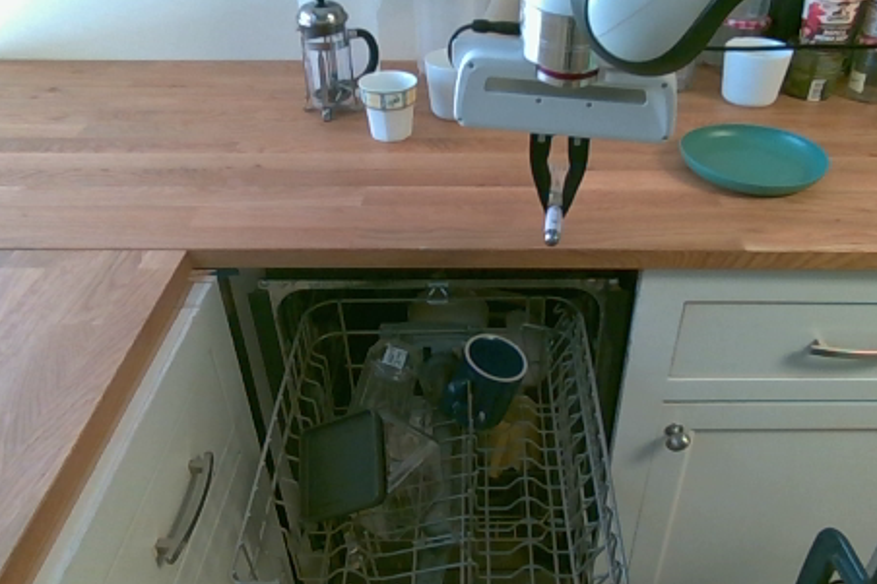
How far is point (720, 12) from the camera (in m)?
0.466
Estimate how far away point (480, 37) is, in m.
0.662
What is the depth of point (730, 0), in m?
0.459
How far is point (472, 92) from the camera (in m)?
0.685
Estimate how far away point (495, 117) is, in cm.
69.9
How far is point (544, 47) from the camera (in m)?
0.619
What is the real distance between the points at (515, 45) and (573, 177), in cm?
14.0
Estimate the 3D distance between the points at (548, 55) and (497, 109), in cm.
8.4
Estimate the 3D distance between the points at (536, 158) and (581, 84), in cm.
9.0
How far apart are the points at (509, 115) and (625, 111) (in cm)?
10.4
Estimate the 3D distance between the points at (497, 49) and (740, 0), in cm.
24.8
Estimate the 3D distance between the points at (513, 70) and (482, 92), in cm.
3.6
